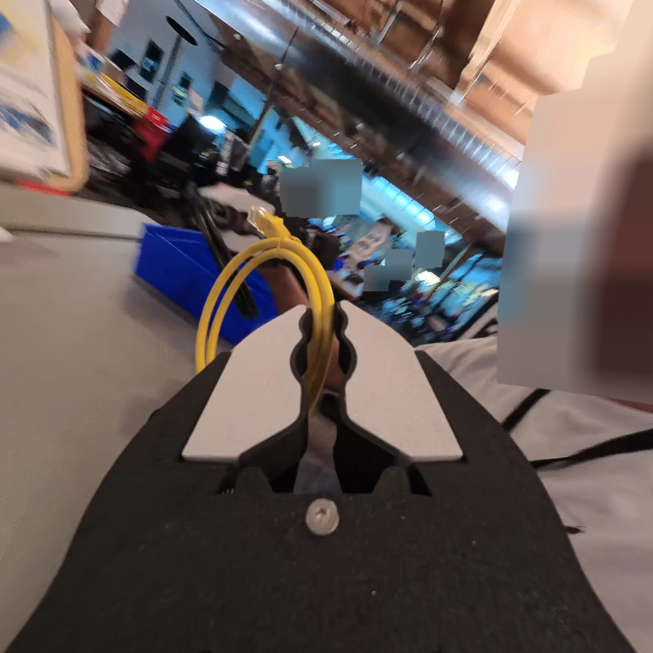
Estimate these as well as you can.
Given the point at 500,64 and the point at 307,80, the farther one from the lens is the point at 307,80.
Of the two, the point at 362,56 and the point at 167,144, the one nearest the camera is the point at 167,144.
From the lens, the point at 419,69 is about 11.1 feet away.
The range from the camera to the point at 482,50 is 8.5 feet.
